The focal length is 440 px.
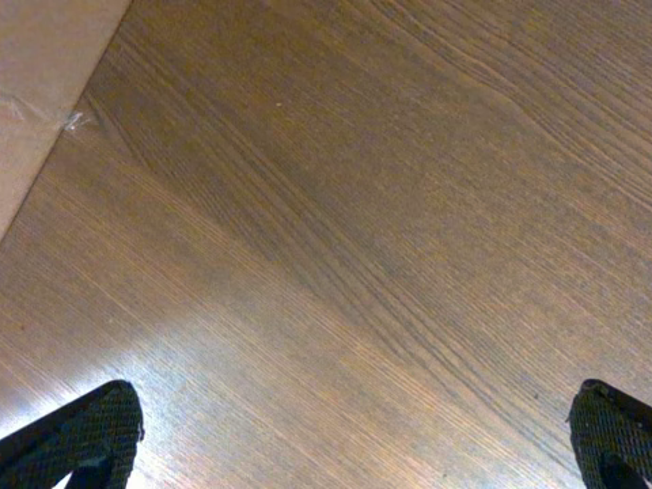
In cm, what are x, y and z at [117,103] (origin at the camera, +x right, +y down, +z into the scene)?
(-15.1, -10.2, 33.4)

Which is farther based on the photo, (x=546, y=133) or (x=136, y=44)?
(x=136, y=44)

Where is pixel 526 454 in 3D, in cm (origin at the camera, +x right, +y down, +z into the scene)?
(13.1, 13.7, 27.6)

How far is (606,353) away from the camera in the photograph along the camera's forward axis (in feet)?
0.85

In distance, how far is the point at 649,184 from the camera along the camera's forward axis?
247mm

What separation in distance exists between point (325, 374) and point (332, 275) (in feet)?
0.23

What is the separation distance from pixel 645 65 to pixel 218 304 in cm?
31.5

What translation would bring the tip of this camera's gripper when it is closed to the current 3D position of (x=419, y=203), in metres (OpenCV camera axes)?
(0.054, -0.061, 0.188)

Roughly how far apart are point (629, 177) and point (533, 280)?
84 millimetres

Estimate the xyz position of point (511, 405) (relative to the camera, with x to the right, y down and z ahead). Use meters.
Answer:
(0.121, 0.105, 0.276)

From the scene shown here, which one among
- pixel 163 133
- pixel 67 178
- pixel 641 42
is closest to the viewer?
pixel 641 42

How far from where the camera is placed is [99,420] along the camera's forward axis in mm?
85

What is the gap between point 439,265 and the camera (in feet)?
0.93

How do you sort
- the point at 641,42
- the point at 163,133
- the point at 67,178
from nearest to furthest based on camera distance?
the point at 641,42
the point at 163,133
the point at 67,178

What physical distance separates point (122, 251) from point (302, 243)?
5.49 inches

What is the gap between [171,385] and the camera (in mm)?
338

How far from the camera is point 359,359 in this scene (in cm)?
30.0

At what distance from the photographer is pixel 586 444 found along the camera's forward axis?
0.280 ft

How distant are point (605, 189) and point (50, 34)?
0.38m

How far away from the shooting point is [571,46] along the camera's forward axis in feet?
0.83

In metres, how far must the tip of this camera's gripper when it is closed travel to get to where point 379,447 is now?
0.23

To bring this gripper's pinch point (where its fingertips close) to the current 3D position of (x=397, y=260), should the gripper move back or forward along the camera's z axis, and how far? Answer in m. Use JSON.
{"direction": "forward", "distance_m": 0.194}

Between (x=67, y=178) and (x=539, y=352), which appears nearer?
(x=539, y=352)

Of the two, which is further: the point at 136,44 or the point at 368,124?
the point at 136,44

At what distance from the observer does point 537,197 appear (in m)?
0.26

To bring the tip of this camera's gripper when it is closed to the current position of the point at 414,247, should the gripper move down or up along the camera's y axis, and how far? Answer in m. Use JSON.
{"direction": "up", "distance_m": 0.032}

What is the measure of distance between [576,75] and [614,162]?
0.189 ft
